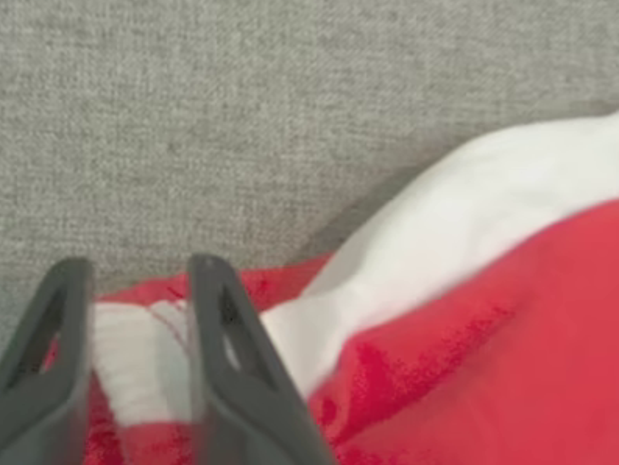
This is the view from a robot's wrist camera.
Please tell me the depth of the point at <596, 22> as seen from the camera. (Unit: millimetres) 175 mm
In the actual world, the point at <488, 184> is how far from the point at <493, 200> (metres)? 0.003 m
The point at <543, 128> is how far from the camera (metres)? 0.160 m
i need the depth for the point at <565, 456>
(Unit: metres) 0.153 m
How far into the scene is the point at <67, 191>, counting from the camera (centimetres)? 13.2 cm
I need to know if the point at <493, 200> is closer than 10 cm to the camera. No
